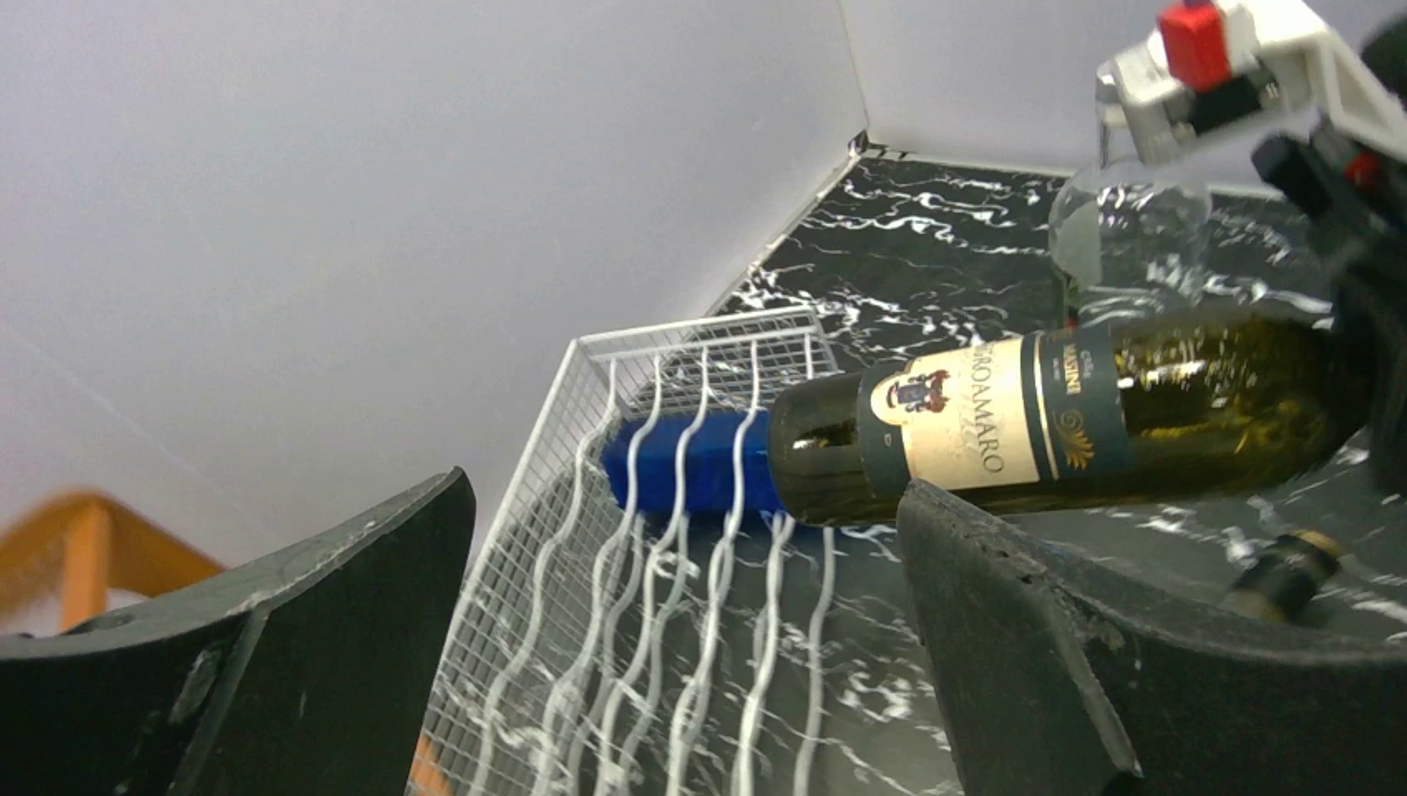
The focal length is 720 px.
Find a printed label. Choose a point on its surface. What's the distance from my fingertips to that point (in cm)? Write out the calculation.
Where the fingertips would meet: pixel (679, 490), depth ~ 14.9 cm
Printed label: pixel (994, 413), depth ~ 28.1 cm
Ahead = object depth - fingertip depth = 28.1 - 14.9 = 13.2 cm
Right of the fingertips ~ 12.2 cm
Down from the fingertips ~ -1.4 cm
Straight-line distance = sqrt(ahead**2 + right**2 + down**2) = sqrt(13.2**2 + 12.2**2 + (-1.4)**2) = 18.0 cm
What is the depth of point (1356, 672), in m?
0.047
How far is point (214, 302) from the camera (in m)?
0.503
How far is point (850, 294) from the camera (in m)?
0.719
